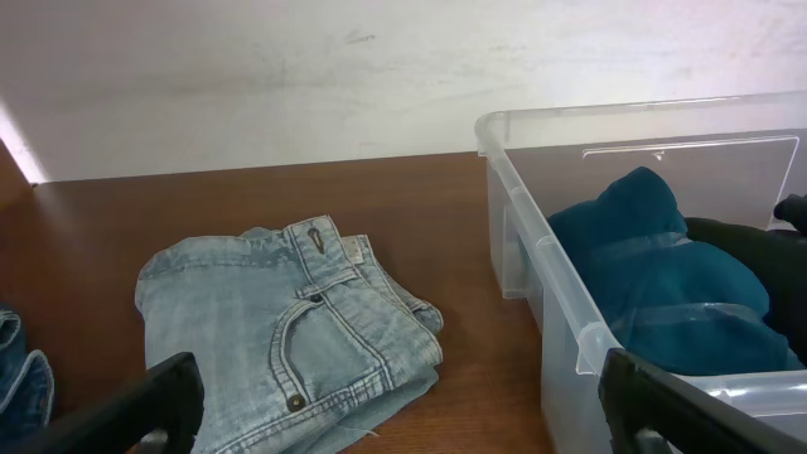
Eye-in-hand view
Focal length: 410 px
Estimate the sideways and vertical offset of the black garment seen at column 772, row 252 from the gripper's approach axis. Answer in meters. right by 0.263 meters, down by 0.071 meters
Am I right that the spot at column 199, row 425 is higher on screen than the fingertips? no
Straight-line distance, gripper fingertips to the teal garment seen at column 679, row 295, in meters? 0.231 meters
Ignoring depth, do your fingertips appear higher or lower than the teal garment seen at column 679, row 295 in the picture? lower
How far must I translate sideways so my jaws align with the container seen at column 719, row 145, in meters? right by 0.278 meters
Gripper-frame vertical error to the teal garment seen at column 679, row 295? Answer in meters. down by 0.075 meters
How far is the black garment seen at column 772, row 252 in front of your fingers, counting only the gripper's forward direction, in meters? 0.182 meters
